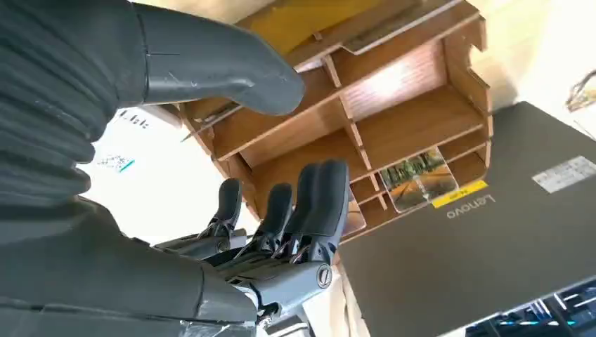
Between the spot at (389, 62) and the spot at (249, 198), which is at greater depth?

spot at (249, 198)

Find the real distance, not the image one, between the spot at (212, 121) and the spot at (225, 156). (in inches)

1.1

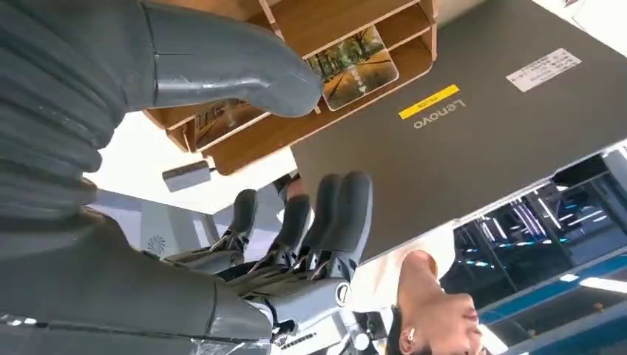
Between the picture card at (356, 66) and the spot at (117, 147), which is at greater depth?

spot at (117, 147)

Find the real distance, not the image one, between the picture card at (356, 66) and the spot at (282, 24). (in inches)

2.4

